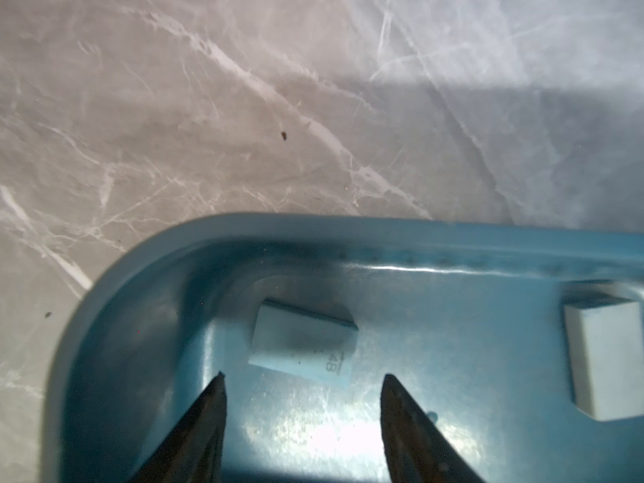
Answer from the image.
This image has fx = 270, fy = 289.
**how far to the light blue eraser @ [302, 338] from gripper tips in each direction
Give it in millimeters.**
left: 1, then up: 0, then forward: 22

**How big is the gap between the gripper tips and the grey eraser @ [607, 360] (millimeters)? Digits only.**
126

